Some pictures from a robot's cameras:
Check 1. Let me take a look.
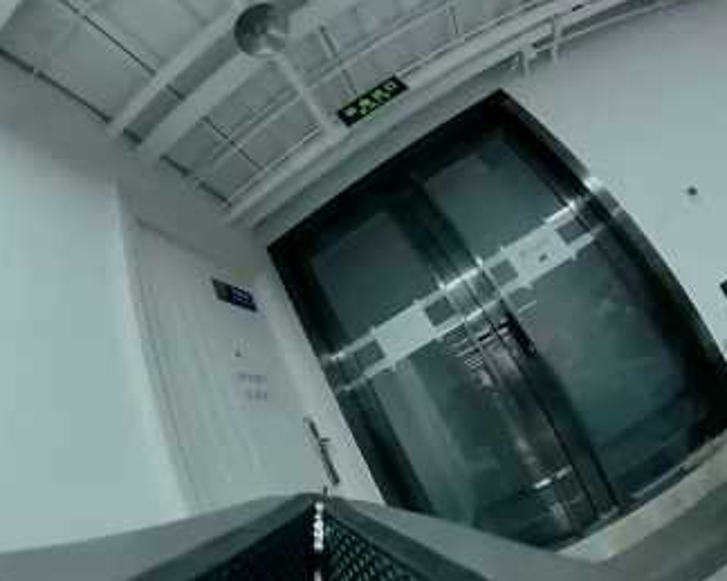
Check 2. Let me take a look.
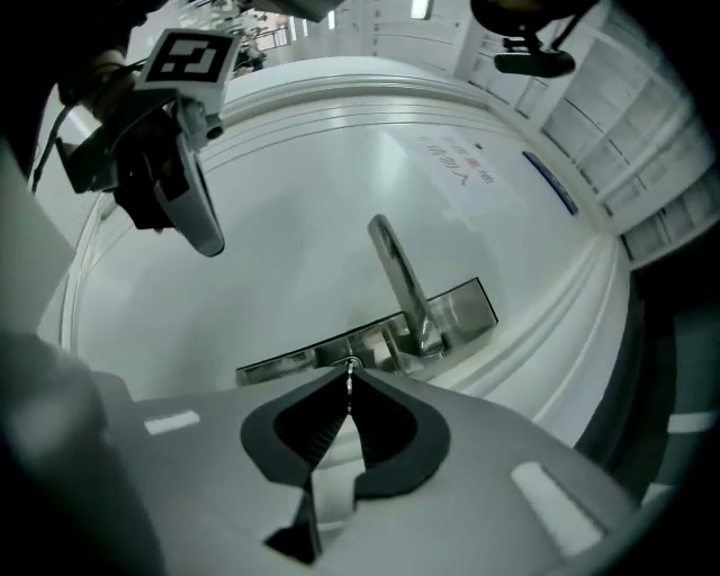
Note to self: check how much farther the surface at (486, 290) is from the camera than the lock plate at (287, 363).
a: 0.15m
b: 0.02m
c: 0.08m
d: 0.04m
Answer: d
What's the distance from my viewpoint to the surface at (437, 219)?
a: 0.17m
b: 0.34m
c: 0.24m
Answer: c
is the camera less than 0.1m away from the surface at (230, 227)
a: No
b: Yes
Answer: a
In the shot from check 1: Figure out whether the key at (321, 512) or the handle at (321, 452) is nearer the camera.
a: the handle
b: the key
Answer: b
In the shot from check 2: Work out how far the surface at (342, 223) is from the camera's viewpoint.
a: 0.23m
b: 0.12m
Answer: a
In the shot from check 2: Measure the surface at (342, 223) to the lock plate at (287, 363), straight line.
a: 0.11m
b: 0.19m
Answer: b
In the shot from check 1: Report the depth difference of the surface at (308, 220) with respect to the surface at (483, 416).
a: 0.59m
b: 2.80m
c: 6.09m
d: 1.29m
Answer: a
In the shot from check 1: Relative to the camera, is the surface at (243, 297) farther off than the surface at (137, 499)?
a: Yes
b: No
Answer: a
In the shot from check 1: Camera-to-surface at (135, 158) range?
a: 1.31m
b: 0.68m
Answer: a
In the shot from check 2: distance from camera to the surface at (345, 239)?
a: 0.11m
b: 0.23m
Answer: b
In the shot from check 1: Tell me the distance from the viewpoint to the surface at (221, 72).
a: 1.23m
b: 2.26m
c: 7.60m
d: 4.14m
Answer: a
